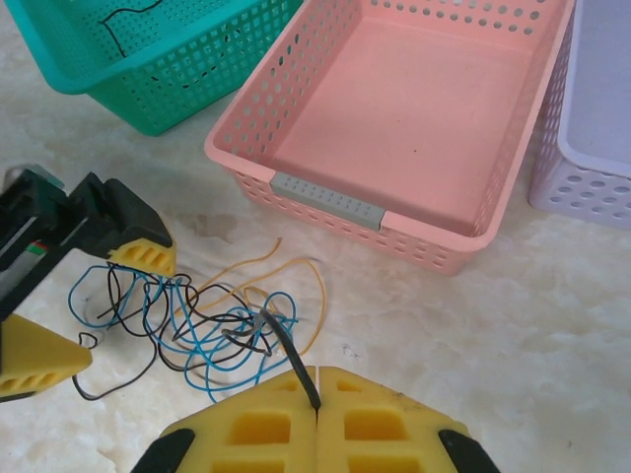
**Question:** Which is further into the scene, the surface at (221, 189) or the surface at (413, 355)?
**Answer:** the surface at (221, 189)

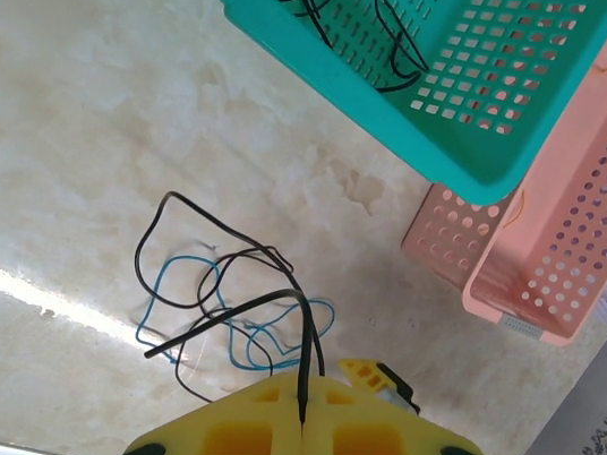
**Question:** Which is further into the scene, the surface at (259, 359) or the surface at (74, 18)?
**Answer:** the surface at (259, 359)

